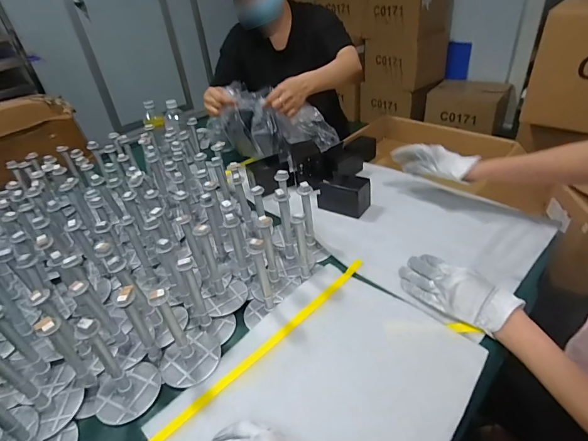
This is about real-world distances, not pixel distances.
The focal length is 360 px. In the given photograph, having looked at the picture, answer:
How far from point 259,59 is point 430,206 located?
2.723ft

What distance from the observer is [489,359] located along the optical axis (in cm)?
52.7

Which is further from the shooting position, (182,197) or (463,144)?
(463,144)

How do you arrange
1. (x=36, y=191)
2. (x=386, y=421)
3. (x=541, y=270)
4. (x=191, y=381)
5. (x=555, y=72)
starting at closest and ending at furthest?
(x=386, y=421)
(x=191, y=381)
(x=541, y=270)
(x=36, y=191)
(x=555, y=72)

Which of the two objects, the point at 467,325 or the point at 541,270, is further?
the point at 541,270

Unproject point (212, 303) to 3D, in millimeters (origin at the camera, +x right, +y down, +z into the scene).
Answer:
(-147, 151, 650)

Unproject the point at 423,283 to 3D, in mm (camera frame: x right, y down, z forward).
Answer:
(222, 107, 615)

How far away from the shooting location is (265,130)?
3.151 ft

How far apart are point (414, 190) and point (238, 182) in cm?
43.6

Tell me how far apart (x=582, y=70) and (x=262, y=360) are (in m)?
1.240

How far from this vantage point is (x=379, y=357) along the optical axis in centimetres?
55.0

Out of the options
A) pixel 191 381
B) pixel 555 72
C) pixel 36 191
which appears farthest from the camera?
pixel 555 72

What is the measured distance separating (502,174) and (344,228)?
0.353 m

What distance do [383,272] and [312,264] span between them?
13.9 centimetres

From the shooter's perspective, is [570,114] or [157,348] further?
[570,114]

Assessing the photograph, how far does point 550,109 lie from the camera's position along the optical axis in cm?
120.0

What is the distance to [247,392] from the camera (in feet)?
1.663

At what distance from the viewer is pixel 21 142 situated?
4.735 ft

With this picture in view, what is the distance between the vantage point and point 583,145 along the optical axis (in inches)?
26.01

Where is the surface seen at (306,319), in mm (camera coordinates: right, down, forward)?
(22, 165, 601)

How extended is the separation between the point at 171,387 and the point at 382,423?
1.008 feet

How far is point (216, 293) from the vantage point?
2.185 feet

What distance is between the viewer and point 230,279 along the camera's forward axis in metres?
0.698
